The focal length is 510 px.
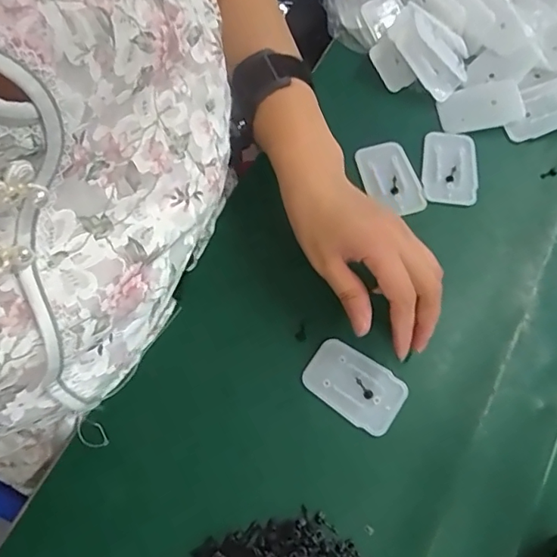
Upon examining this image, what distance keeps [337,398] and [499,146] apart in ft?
0.854

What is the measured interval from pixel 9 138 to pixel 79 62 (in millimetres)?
40

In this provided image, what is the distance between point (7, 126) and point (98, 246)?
2.83 inches

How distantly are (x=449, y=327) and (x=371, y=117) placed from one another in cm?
21.9

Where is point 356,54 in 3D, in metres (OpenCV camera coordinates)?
(0.073, -0.210, 0.479)

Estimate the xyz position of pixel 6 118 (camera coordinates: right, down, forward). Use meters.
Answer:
(-0.092, -0.054, 0.172)

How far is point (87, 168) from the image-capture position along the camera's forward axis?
0.223 m

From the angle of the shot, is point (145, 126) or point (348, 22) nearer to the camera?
point (145, 126)

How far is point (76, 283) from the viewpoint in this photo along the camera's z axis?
221 mm

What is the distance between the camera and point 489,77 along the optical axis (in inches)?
18.05

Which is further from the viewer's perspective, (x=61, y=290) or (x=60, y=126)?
(x=61, y=290)

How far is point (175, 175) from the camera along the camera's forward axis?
0.857 feet

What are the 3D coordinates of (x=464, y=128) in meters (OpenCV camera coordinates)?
(0.164, -0.132, 0.450)

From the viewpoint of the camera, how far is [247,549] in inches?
13.00

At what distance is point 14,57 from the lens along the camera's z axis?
0.172 m

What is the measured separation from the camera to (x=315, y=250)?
342 millimetres

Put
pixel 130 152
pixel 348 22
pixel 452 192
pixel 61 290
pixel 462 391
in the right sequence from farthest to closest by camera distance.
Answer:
pixel 348 22 → pixel 452 192 → pixel 462 391 → pixel 130 152 → pixel 61 290

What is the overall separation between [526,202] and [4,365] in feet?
1.311

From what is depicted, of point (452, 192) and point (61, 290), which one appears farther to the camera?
point (452, 192)

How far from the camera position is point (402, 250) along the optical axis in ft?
1.093

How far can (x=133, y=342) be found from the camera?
0.267 meters

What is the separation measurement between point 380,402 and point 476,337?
0.303ft

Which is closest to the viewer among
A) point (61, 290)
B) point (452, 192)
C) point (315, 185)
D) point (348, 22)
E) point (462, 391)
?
point (61, 290)
